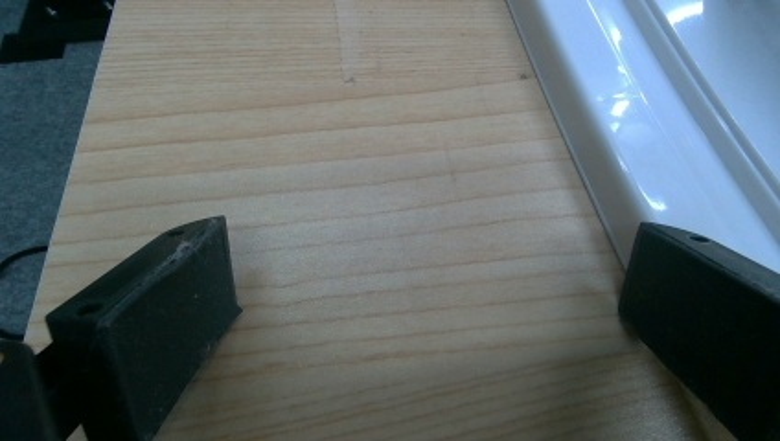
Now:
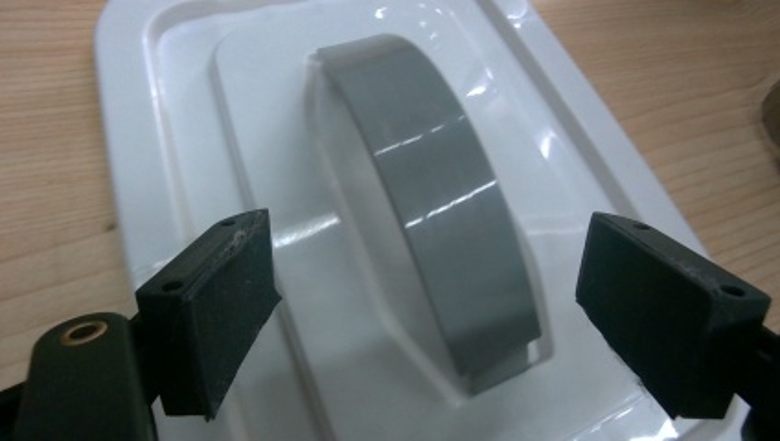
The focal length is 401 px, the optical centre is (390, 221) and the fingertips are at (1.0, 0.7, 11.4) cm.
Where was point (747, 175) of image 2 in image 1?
out of view
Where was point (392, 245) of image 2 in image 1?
out of view
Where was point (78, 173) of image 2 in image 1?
[485, 31]
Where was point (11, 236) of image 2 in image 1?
[439, 72]
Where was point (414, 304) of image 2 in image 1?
out of view
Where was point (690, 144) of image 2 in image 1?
out of view
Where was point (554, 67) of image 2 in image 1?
out of view
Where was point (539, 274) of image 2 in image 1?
out of view
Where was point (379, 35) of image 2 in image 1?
out of view
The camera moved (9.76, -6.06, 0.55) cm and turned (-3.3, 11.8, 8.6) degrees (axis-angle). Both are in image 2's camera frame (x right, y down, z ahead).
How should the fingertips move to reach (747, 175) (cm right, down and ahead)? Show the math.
Same point in image 1: out of view, so can't triangulate
Estimated depth ≈ 16.6 cm
Right of the camera ≈ 15.0 cm
Down from the camera ≈ -1.9 cm
From the fingertips = (right, down, depth) − fingertips = (15.0, -1.9, 16.6) − (1.0, 0.7, 11.4) = (14.0, -2.6, 5.2) cm
Between the fingers? no
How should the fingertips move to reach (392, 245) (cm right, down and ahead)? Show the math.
Same point in image 1: out of view, so can't triangulate
Estimated depth ≈ 12.8 cm
Right of the camera = (x − centre x) × depth ÷ focal length = (392 − 390) × 12.8 ÷ 401 = 0.1 cm
Down from the camera = (y − centre y) × depth ÷ focal length = (245 − 221) × 12.8 ÷ 401 = 0.8 cm
From the fingertips = (right, down, depth) − fingertips = (0.1, 0.8, 12.8) − (1.0, 0.7, 11.4) = (-0.9, 0.1, 1.4) cm
Between the fingers? maybe
